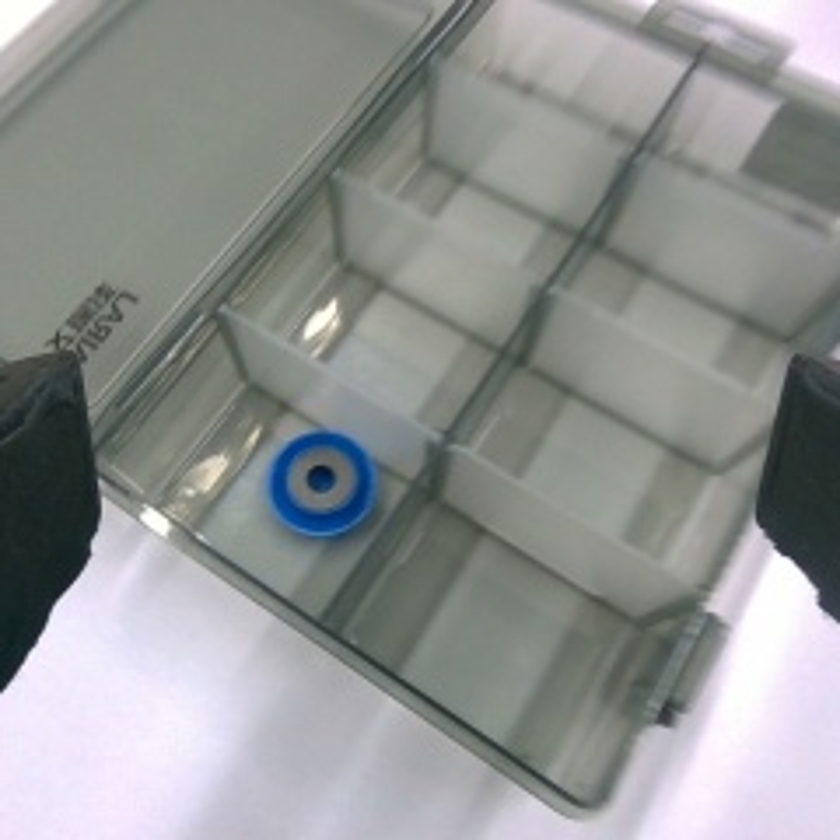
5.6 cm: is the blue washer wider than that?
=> No
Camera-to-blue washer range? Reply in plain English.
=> 20.6 cm, roughly.
